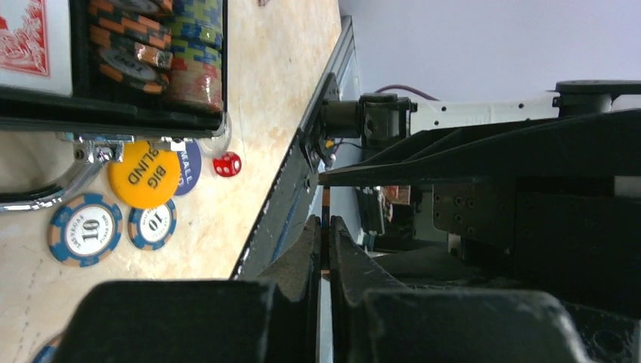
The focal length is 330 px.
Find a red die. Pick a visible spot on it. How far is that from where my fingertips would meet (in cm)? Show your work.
Where the fingertips would meet: pixel (325, 224), depth ≈ 14.9 cm
Red die: pixel (227, 164), depth ≈ 28.1 cm
Ahead = object depth - fingertip depth = 28.1 - 14.9 = 13.2 cm
Right of the fingertips ≈ -8.4 cm
Down from the fingertips ≈ -3.4 cm
Total distance = √(ahead² + right² + down²) = √(13.2² + (-8.4)² + (-3.4)²) = 16.0 cm
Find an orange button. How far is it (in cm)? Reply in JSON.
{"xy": [143, 177], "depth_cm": 20.3}
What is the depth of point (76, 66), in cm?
14.1
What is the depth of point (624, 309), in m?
0.121
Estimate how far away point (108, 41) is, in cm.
14.6
